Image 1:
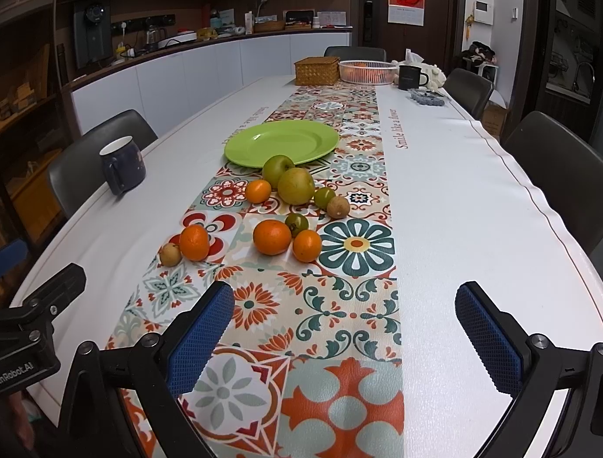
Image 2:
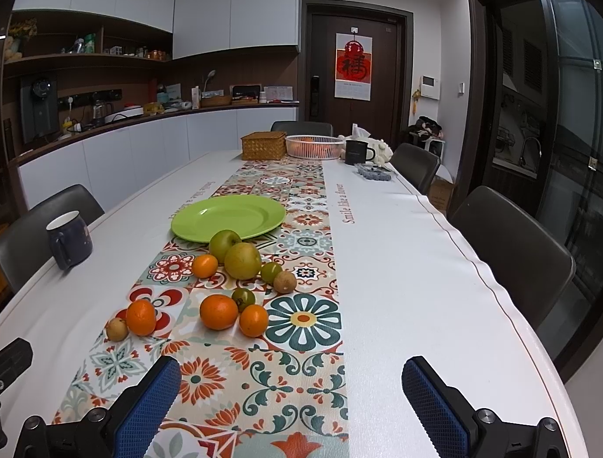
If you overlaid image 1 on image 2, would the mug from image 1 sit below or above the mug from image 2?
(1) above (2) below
(1)
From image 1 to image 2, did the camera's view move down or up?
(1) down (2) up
(2)
